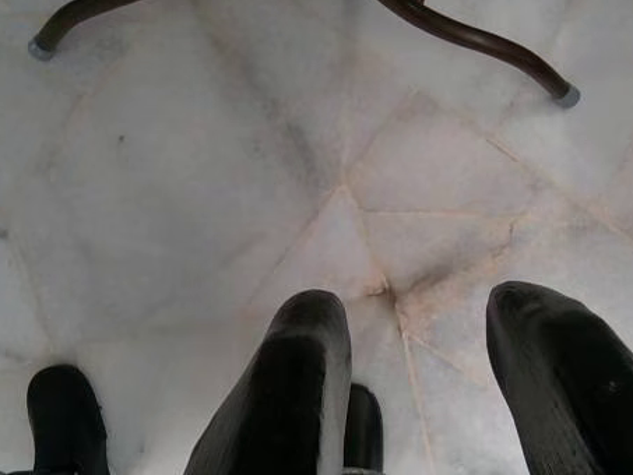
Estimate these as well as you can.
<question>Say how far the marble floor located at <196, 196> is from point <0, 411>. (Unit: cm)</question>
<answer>I get 32.1 cm.</answer>
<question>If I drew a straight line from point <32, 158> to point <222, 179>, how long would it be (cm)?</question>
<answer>Looks like 22.8 cm.</answer>
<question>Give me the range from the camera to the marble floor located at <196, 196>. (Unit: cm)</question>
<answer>The depth is 66.8 cm.</answer>
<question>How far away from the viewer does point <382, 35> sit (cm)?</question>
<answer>67.8 cm, roughly.</answer>
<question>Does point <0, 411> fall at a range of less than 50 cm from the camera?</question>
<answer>No.</answer>
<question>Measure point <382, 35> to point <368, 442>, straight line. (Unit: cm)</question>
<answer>I'd say 47.0 cm.</answer>
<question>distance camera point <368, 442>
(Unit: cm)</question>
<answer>Roughly 57.9 cm.</answer>
